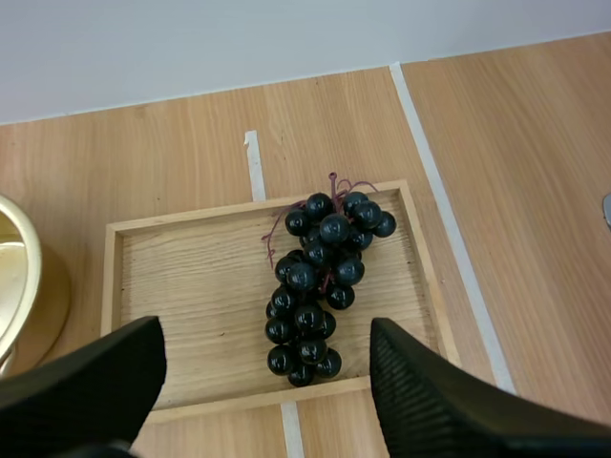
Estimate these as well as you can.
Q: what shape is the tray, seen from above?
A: It's rectangular.
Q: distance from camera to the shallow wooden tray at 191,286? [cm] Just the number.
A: 30.7
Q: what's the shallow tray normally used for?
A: It's for holding or carrying items.
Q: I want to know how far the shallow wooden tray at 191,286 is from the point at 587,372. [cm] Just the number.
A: 31.7
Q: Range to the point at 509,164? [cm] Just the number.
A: 35.0
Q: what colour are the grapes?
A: Black, or very dark.
